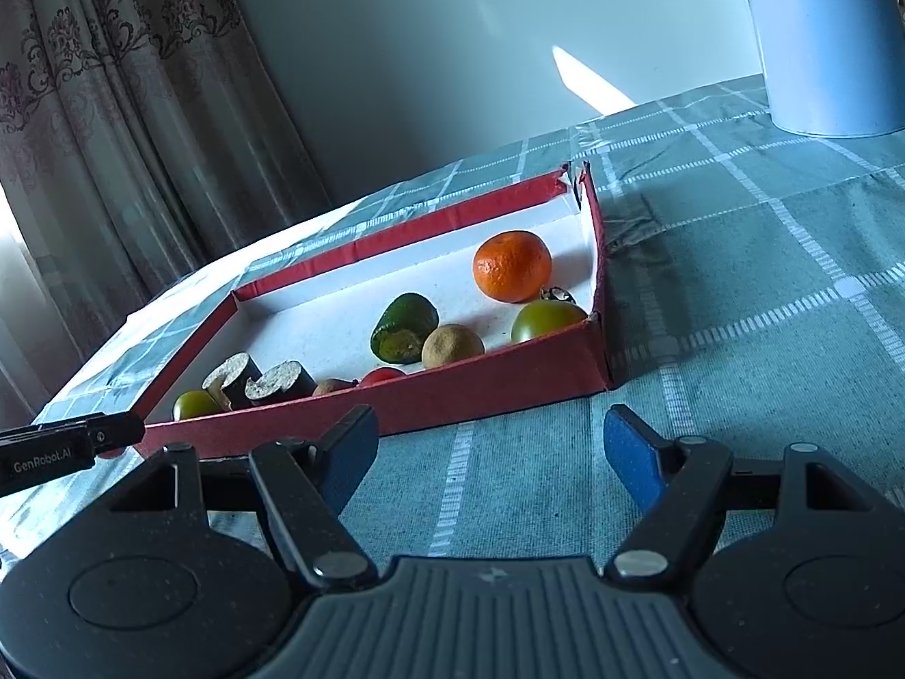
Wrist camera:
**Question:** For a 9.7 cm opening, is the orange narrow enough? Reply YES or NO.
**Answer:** YES

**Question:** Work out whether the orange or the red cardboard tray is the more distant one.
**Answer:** the red cardboard tray

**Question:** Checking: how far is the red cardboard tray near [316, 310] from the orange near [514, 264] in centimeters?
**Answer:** 18.7 cm

